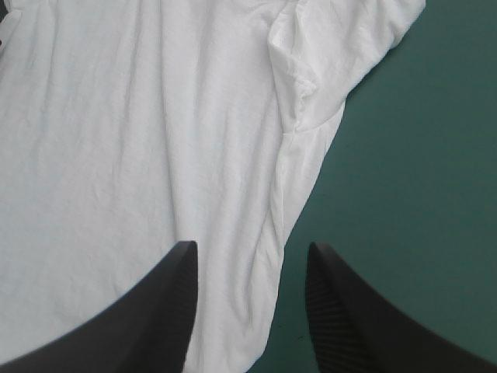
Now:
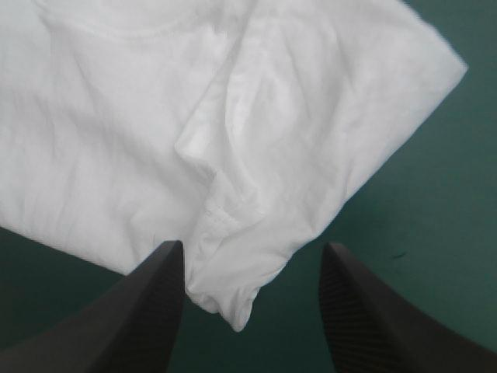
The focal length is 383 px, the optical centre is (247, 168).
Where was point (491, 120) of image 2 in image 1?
[371, 223]
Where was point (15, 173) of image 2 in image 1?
[58, 267]
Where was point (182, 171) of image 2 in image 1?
hidden
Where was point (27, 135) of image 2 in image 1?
[71, 239]
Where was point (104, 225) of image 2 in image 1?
hidden
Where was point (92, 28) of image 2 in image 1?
[127, 168]
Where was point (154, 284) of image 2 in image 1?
on the gripper
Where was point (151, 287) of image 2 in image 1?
on the gripper
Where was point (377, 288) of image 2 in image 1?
on the gripper
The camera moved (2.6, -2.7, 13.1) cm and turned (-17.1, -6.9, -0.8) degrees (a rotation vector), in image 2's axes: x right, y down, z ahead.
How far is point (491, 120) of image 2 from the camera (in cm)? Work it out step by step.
Same point in image 1: (371, 223)
Lens distortion: small
Without the rotation = (371, 223) rotated by (17.1, 6.9, 0.8) degrees = (425, 110)
Disparity in x = 425 - 491 = -66 px
Pixels from centre = 425 - 247 = 178 px
Depth = (focal length * move right - pixels from centre * move ahead) / disparity = (383 * 2.6 - 178 * 13.1) / (-66) = (995.8 - 2331.8) / (-66) = -1336 / (-66) = 20.2 cm
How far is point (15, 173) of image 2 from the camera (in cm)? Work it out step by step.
Same point in image 1: (58, 267)
Lens distortion: small
Without the rotation = (58, 267) rotated by (17.1, 6.9, 0.8) degrees = (117, 146)
Disparity in x = 117 - 15 = 102 px
Pixels from centre = 117 - 247 = -130 px
Depth = (focal length * move right - pixels from centre * move ahead) / disparity = (383 * 2.6 - (-130) * 13.1) / 102 = (995.8 - (-1703)) / 102 = 2698.8 / 102 = 26.5 cm
